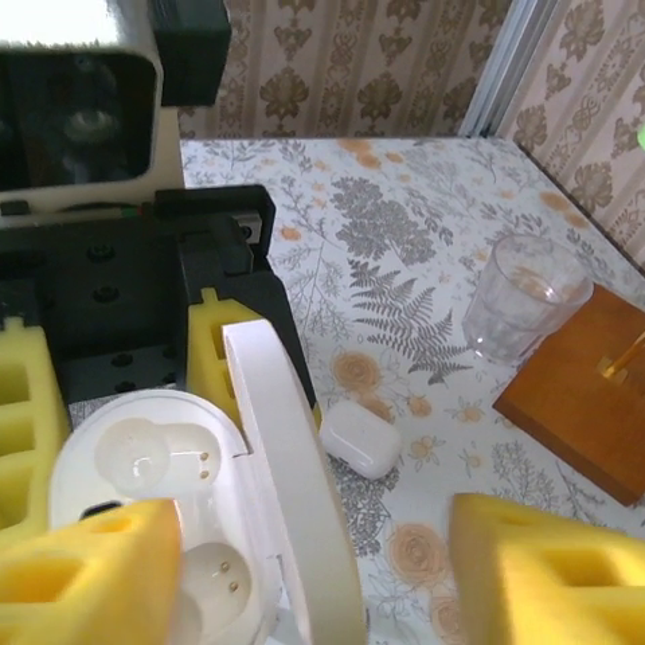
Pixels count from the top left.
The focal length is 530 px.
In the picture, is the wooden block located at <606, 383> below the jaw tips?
No.
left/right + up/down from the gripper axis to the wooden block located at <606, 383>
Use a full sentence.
Aligning the claw with the wooden block located at <606, 383> in the end effector's frame takes 258 millimetres right and 165 millimetres down.
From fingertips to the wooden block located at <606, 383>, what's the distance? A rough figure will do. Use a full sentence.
The straight-line distance between the gripper tips and the wooden block located at <606, 383> is 437 millimetres.
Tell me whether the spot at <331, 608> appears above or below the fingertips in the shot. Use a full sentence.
In the shot, the spot at <331, 608> is below the fingertips.
